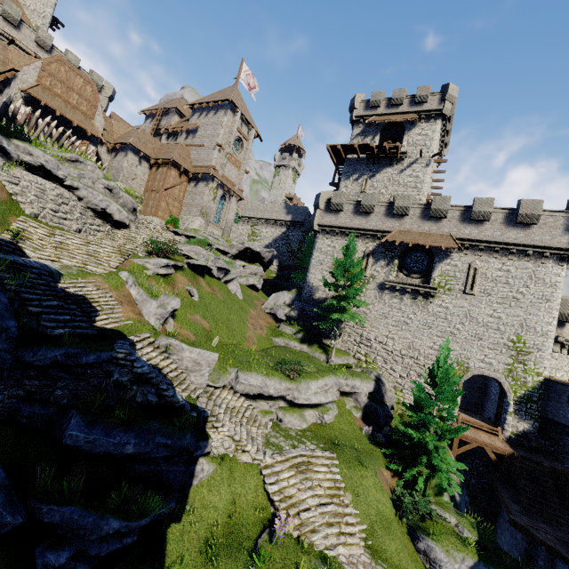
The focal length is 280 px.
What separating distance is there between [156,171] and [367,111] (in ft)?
85.1

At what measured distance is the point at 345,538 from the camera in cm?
1139

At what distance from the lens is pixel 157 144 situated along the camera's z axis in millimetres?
33750

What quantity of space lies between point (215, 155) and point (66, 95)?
13752 millimetres

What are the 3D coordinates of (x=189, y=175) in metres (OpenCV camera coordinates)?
(-11.00, -12.66, 33.06)

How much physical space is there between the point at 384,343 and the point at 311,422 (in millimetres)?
10596

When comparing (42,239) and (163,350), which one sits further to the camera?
(42,239)

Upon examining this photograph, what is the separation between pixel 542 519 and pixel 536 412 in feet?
24.4

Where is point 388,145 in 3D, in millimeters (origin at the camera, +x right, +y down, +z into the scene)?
(11474, -15413, 31516)

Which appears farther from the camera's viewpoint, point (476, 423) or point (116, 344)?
point (476, 423)

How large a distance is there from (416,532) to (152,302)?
16549mm

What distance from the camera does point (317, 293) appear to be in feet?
92.3

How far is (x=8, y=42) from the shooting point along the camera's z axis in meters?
30.4

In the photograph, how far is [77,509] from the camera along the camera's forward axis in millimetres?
8109

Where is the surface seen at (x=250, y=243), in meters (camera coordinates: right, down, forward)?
(-4.10, -4.95, 34.06)

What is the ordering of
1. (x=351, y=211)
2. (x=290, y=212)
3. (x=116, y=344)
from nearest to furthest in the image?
1. (x=116, y=344)
2. (x=351, y=211)
3. (x=290, y=212)

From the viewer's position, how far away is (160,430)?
10.0 metres

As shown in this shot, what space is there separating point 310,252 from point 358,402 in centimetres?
2154

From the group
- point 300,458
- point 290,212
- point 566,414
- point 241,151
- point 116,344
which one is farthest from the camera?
point 290,212

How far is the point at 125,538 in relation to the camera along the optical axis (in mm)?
8398

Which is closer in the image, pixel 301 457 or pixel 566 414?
pixel 301 457

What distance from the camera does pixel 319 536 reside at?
11031 mm

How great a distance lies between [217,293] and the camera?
923 inches
